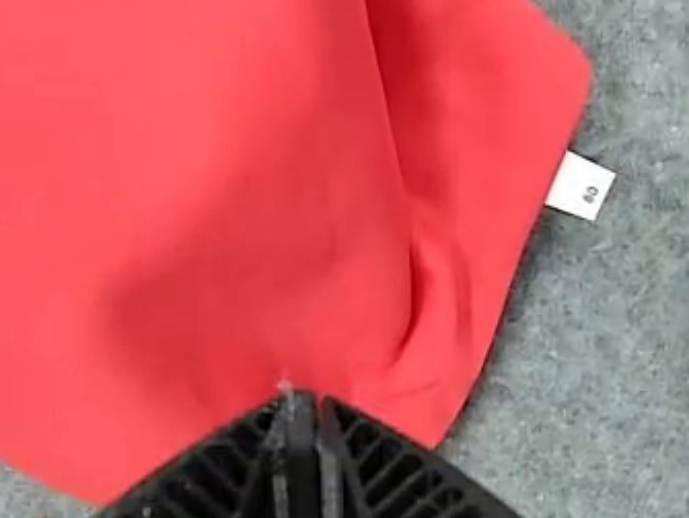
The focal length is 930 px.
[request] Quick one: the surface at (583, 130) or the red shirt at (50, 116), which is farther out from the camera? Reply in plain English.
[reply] My answer is the surface at (583, 130).
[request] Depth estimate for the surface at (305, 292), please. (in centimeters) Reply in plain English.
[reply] It's 22.0 cm away.
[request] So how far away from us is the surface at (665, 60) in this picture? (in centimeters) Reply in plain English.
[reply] About 27.1 cm from the camera.
